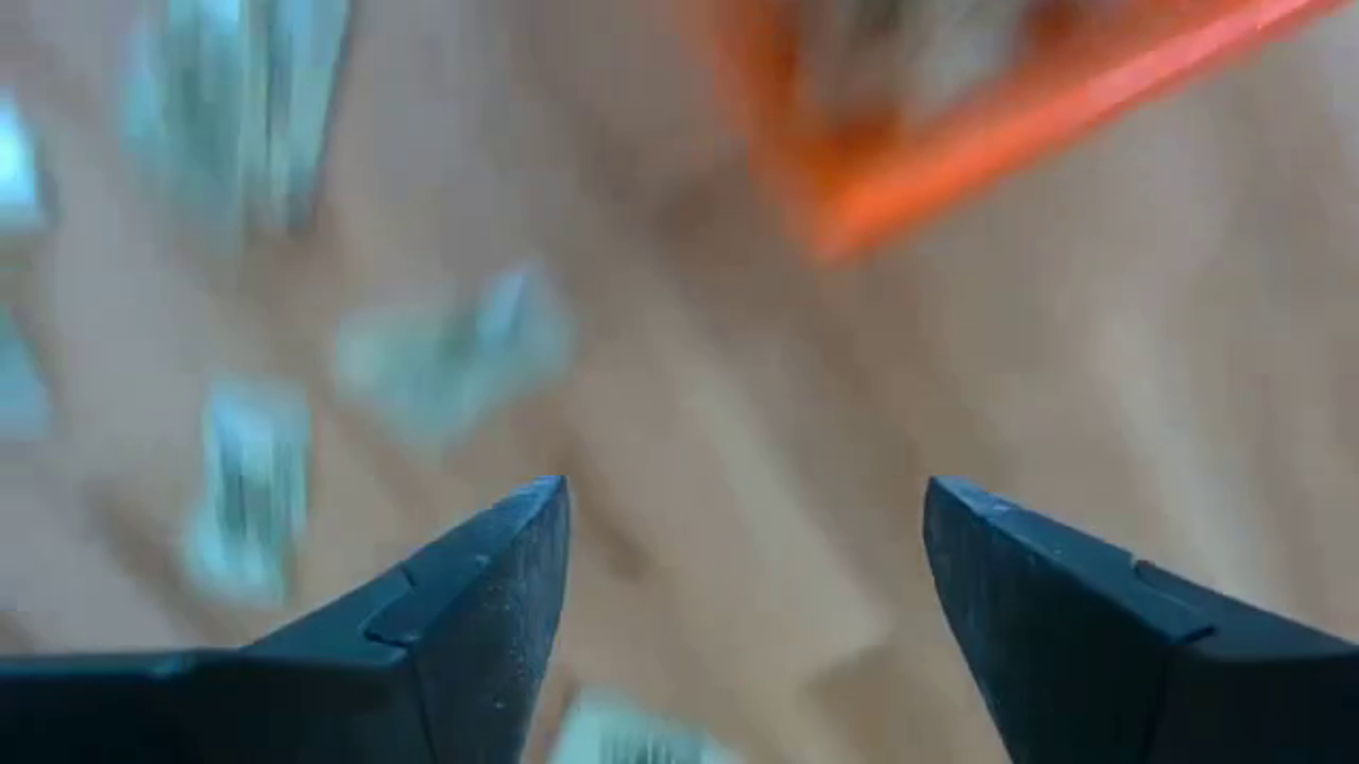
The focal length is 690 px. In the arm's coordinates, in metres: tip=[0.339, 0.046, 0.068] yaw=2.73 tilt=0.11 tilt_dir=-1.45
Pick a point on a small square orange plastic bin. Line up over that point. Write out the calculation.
Small square orange plastic bin: at (841, 170)
Spot straight below the gripper: (744, 378)
Offset right in the image: about 0.022 m
Offset up in the image: about 0.052 m
Image right, in the arm's axes = (cos(yaw), sin(yaw)) = (cos(2.73), sin(2.73)) = (-0.916, 0.400)
Image up, in the arm's axes = (-sin(yaw), cos(yaw)) = (-0.400, -0.916)
Move = offset right * image right + offset up * image up = 0.022 * (-0.916, 0.400) + 0.052 * (-0.400, -0.916) = (-0.041, -0.039) m
Goal = tip + move = (0.339, 0.046) + (-0.041, -0.039) = (0.298, 0.007) m
Distance to move = sqrt((-0.041)^2 + (-0.039)^2) = 0.057 m
Lined up already (within 0.02 m)? 0.057 >= 0.02, so no
